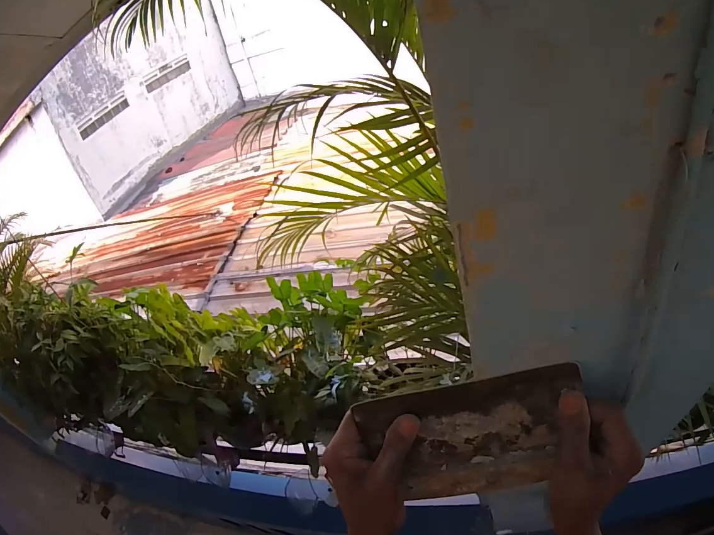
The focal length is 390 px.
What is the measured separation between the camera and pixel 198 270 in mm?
4007

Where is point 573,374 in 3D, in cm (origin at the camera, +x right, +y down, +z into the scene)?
(16.3, 8.2, 25.3)

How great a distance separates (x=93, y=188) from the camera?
6039mm

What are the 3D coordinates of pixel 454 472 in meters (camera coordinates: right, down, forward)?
(0.078, 0.178, 0.295)

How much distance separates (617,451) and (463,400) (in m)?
0.13

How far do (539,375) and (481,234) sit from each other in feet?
0.48

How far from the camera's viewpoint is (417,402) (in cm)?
30.2

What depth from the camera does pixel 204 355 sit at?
1.09 m

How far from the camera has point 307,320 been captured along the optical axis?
3.653 ft

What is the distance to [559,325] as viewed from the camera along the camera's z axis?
22.6 centimetres

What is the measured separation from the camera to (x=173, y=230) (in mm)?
5135

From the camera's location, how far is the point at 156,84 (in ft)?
21.12

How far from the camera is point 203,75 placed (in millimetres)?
7565

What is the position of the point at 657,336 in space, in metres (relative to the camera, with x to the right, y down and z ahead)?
(0.210, 0.047, 0.210)

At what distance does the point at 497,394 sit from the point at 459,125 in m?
0.22
